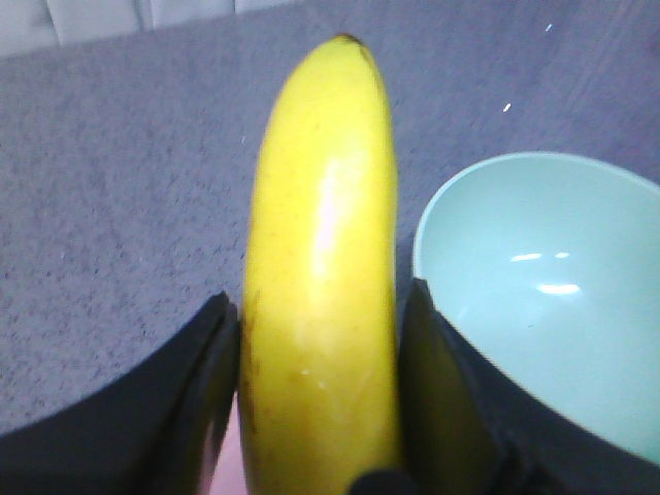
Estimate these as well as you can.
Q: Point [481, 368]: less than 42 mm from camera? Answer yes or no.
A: No.
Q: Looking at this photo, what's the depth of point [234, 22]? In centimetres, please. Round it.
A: Roughly 59 cm from the viewpoint.
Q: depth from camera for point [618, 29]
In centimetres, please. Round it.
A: About 66 cm.
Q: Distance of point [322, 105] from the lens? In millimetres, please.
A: It's roughly 116 mm from the lens.
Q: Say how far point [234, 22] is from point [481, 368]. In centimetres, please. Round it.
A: I'd say 58 cm.
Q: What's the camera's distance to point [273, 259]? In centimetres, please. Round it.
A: It's about 11 cm away.
